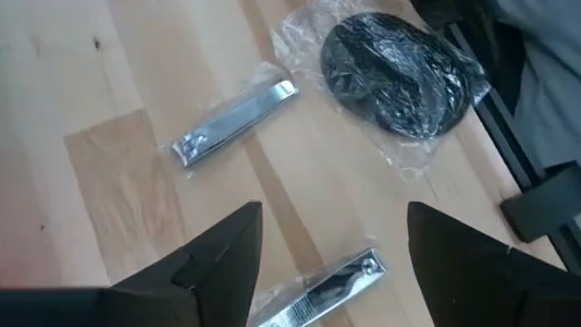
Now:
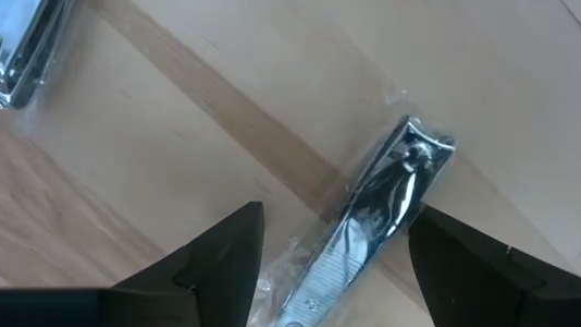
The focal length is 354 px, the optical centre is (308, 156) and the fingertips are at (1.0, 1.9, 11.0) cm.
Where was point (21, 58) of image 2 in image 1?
[205, 150]
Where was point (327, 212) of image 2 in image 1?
[309, 279]
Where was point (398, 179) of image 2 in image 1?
[357, 273]
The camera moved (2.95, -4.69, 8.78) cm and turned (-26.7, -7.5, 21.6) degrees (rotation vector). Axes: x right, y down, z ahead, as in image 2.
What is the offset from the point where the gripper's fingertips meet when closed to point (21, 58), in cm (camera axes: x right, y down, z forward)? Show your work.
Match in image 1: (205, 150)
Lens distortion: small
With the camera's turn undone = (205, 150) rotated by (26.7, 7.5, -21.6) degrees = (219, 13)
Shift in x = 219 − 21 = 198 px
Pixels from centre = 219 − 308 = -89 px
Depth = (focal length × move right − pixels from centre × move ahead) ÷ shift = (354 × 2.95 − (-89) × 8.78) ÷ 198 = (1044.3 − (-781.42)) ÷ 198 = 1825.72 ÷ 198 = 9.2 cm
Right of the camera ≈ -7.6 cm
Down from the camera ≈ -2.6 cm
From the fingertips = (right, down, depth) − fingertips = (-7.6, -2.6, 9.2) − (1.0, 1.9, 11.0) = (-8.6, -4.5, -1.8) cm
Would the fingertips close on that exact spot? no
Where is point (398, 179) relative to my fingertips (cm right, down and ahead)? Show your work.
Match in image 1: (357, 273)
Lens distortion: small
With the camera's turn undone = (357, 273) rotated by (26.7, 7.5, -21.6) degrees = (412, 73)
Shift in y = 73 − 179 = -106 px
Pixels from centre = 73 − 156 = -83 px
Depth = (focal length × move down − pixels from centre × move ahead) ÷ shift = (354 × (-4.69) − (-83) × 8.78) ÷ (-106) = (-1660.26 − (-728.74)) ÷ (-106) = -931.52 ÷ (-106) = 8.8 cm
Right of the camera = (x − centre x) × depth ÷ focal length = (398 − 308) × 8.8 ÷ 354 = 2.2 cm
Down from the camera = (y − centre y) × depth ÷ focal length = (179 − 156) × 8.8 ÷ 354 = 0.6 cm
From the fingertips = (right, down, depth) − fingertips = (2.2, 0.6, 8.8) − (1.0, 1.9, 11.0) = (1.2, -1.3, -2.2) cm
Would the fingertips close on that exact spot? no
